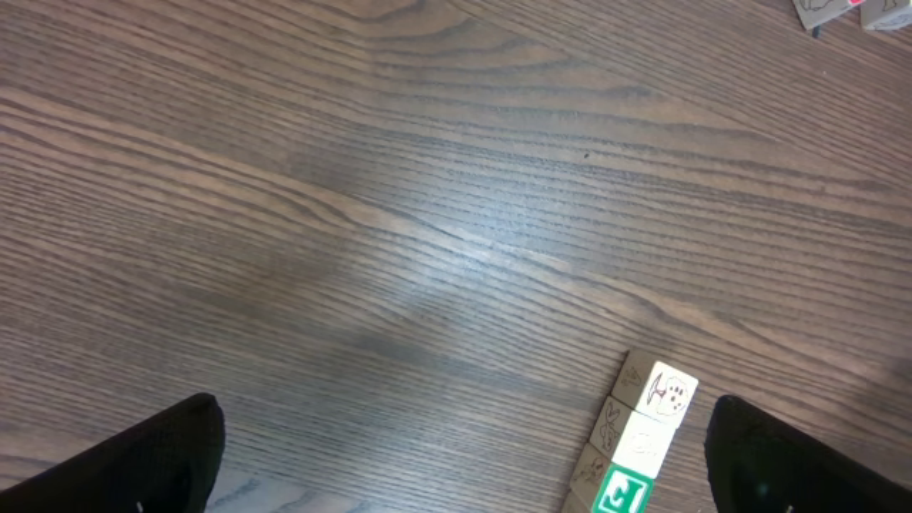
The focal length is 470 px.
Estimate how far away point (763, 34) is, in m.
0.299
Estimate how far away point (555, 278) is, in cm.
27.7
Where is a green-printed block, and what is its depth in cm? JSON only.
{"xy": [624, 492], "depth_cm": 25.3}
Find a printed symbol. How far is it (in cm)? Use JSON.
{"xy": [673, 394], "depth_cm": 25.7}
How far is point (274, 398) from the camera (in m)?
0.251
